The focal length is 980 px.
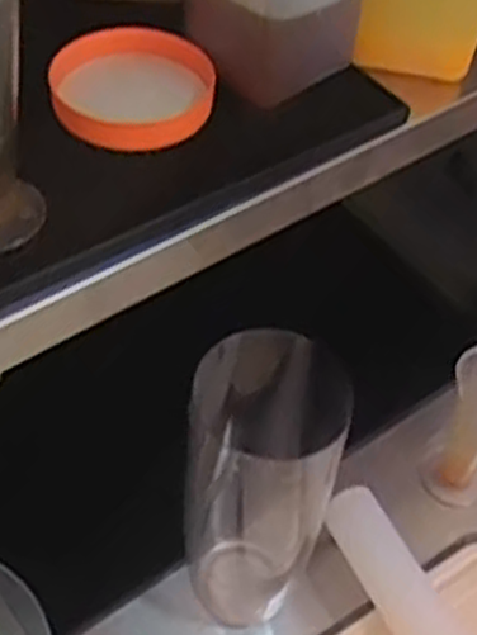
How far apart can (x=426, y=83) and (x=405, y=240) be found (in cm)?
29.7

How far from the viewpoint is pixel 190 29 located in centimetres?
51.9

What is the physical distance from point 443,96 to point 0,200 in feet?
0.91

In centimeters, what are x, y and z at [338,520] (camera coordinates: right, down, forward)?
(6.6, 13.4, 65.9)

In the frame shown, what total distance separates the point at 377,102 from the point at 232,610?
0.34 metres

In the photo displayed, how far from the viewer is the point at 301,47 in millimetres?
493

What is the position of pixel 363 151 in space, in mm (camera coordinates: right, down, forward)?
(68, -91, 531)

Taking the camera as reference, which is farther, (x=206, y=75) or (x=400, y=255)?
(x=400, y=255)

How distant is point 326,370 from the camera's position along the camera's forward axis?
534 mm

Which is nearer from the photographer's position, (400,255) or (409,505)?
(409,505)

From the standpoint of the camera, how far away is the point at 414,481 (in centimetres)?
73.8

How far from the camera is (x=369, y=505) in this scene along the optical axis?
660 millimetres

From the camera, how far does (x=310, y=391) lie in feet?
1.76

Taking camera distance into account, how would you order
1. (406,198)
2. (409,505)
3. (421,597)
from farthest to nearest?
(406,198), (409,505), (421,597)

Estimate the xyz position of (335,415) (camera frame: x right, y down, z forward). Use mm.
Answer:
(53, 53, 542)

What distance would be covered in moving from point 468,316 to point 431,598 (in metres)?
0.30

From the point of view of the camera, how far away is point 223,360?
51.9 centimetres

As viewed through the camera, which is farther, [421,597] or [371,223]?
[371,223]

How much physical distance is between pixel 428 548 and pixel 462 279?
0.23 meters

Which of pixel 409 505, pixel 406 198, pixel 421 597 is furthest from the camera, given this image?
pixel 406 198

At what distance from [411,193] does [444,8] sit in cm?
29.3

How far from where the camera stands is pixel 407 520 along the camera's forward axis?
2.425ft

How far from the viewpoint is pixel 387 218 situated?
85.3 centimetres
